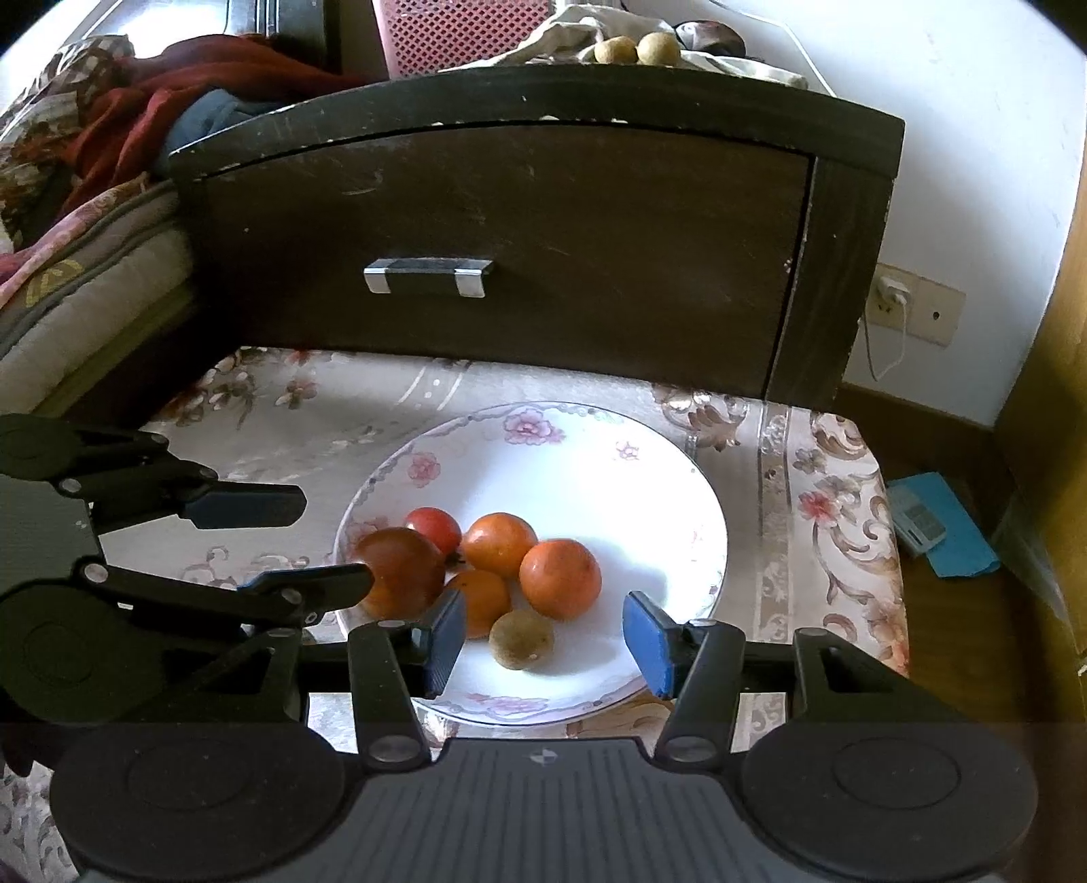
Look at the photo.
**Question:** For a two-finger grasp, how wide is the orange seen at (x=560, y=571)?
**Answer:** Looks like 3.4 centimeters.

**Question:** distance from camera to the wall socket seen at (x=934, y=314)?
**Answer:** About 53.4 centimeters.

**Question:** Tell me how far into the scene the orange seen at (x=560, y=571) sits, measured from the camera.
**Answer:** Roughly 20.6 centimeters.

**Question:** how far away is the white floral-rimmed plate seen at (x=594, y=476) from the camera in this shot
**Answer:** Maybe 27.6 centimeters.

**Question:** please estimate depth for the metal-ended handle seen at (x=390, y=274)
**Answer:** I'd say 30.6 centimeters.

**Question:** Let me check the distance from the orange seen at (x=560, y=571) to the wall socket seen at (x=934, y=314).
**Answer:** Best guess: 69.6 centimeters.

